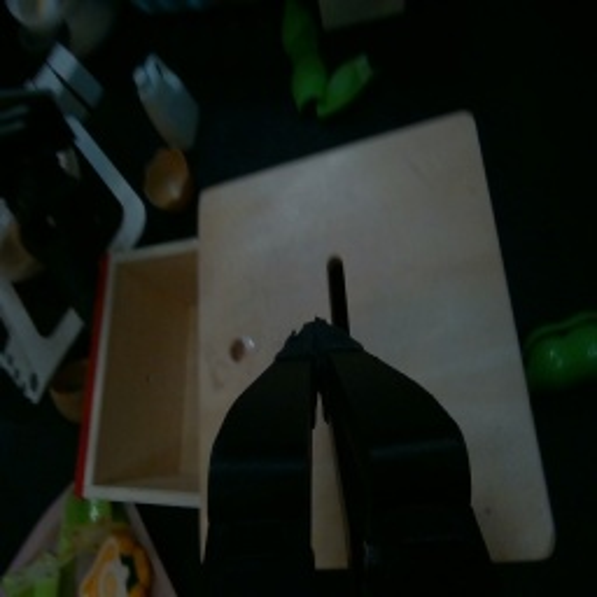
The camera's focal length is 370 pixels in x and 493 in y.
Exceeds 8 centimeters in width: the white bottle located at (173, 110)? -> nope
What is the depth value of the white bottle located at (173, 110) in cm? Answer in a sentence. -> Relative to the camera, the white bottle located at (173, 110) sits at a depth of 32.7 centimeters.
